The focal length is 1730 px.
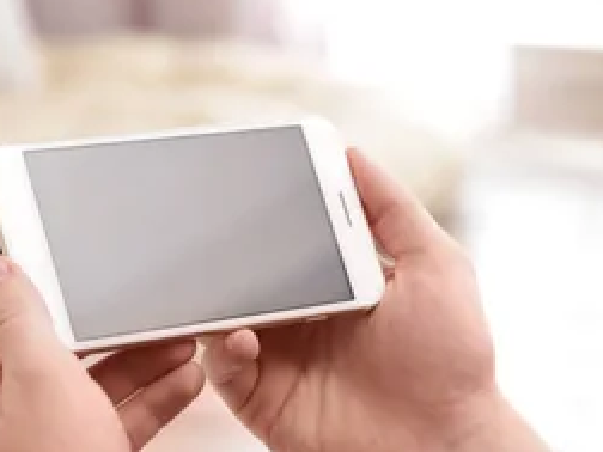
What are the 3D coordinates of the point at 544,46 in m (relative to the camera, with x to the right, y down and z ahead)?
(0.49, -0.36, 3.49)

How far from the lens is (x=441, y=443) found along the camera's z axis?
1.02m

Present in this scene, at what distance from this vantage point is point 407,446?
103 centimetres

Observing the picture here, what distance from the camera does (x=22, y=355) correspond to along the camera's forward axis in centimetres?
87

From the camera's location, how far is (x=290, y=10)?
3483mm

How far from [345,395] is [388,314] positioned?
6 cm

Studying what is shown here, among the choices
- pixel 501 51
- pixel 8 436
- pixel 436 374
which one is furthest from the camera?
pixel 501 51

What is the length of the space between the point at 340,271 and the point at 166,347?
4.8 inches

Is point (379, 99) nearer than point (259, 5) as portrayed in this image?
Yes

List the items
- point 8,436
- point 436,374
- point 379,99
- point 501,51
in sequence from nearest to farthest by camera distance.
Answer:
point 8,436 → point 436,374 → point 379,99 → point 501,51

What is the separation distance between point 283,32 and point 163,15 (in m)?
0.25

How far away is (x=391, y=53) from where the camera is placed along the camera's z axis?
138 inches

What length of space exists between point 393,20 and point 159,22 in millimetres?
477

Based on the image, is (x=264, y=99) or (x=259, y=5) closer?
(x=264, y=99)

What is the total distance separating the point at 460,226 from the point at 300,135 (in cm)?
165

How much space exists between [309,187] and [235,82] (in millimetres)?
1854

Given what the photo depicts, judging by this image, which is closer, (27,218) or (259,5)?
(27,218)

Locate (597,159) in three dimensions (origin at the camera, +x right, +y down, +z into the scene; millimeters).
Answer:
(558, -127, 3289)

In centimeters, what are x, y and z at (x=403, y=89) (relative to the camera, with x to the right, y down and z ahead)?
(18, -24, 303)

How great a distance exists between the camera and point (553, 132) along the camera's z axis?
3470 mm

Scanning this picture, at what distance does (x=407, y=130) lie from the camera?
269 centimetres

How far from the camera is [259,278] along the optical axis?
1.11 meters

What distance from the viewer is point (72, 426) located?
0.84 metres
